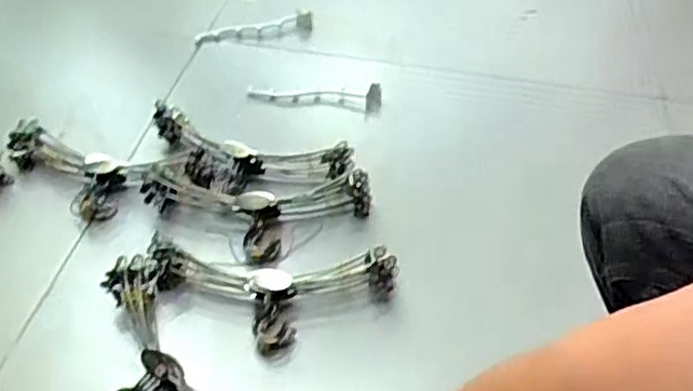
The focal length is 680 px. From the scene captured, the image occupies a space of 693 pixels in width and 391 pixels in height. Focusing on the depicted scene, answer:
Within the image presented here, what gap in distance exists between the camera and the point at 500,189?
128.5cm

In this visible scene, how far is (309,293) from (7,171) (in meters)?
0.46

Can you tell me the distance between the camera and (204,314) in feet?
2.67

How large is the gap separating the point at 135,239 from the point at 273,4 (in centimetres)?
61.3

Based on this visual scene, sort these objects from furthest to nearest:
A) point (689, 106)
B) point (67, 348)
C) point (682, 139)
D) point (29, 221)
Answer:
point (689, 106) > point (29, 221) > point (67, 348) > point (682, 139)

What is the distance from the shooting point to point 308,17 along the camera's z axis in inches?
48.21

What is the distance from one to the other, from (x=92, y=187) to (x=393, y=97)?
504 mm

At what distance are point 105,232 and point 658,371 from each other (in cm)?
74.3

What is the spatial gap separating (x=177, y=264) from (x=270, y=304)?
12.2cm

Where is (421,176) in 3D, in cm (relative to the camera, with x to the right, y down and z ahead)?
(13.7, -3.5, 124.1)

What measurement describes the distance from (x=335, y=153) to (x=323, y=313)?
0.705 feet

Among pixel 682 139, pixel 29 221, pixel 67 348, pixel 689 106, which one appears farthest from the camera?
pixel 689 106

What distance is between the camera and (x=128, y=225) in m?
0.88

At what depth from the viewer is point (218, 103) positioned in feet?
4.33

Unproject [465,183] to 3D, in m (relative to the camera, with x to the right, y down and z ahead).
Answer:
(0.225, -0.023, 1.278)

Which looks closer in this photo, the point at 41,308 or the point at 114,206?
the point at 41,308

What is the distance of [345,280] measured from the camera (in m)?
0.78

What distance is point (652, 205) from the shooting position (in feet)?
1.55

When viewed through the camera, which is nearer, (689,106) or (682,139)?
(682,139)

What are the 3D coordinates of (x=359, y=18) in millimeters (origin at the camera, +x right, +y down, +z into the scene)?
(26, -342, 1314)

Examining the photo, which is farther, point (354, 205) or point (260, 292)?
point (354, 205)

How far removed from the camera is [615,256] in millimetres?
477

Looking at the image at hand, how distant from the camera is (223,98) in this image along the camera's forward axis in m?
1.30
